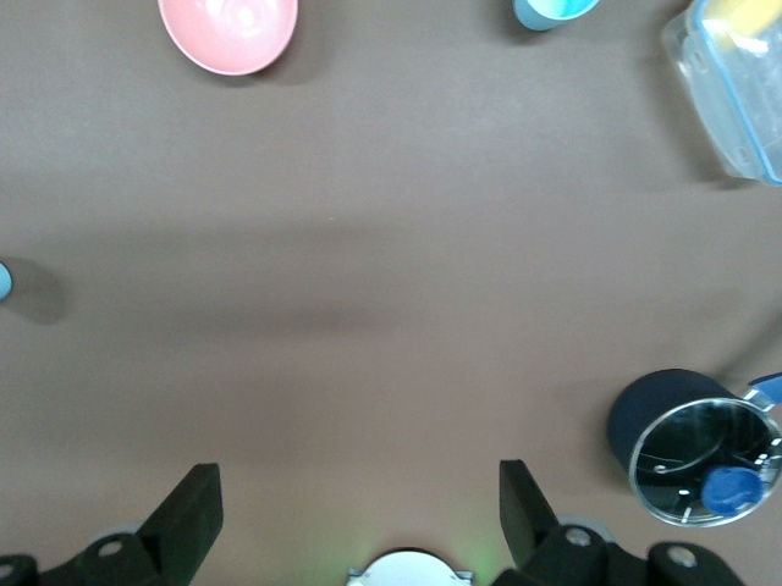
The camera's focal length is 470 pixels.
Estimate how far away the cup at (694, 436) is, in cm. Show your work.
Actual size ≈ 18.0 cm
Endpoints: (694, 372), (694, 525)
Size in the image = 525 - 372 = 153 px
Distance from the camera = focal length · actual size / size in the image = 470 · 18.0 / 153 = 55.3 cm
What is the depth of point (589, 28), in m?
0.489
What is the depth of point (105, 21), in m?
0.502
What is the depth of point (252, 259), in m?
0.570
